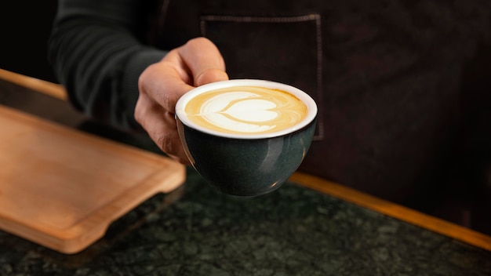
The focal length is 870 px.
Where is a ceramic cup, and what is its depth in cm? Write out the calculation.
Location: (246, 132)
Edge pixels: (179, 132), (312, 134)
Apparent size = sqrt((312 - 179)**2 + (134 - 132)**2) = 133 px
Real size ~ 9.2 cm
Depth = focal length * real size / apparent size = 870 * 9.2 / 133 = 60.2 cm
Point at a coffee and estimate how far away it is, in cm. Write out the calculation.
Location: (245, 110)
Edge pixels: (184, 110), (307, 110)
Apparent size = 307 - 184 = 123 px
Real size ~ 8.8 cm
Depth = focal length * real size / apparent size = 870 * 8.8 / 123 = 62.2 cm
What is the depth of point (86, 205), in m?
0.81
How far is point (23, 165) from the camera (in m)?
0.88
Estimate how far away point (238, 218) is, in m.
0.80
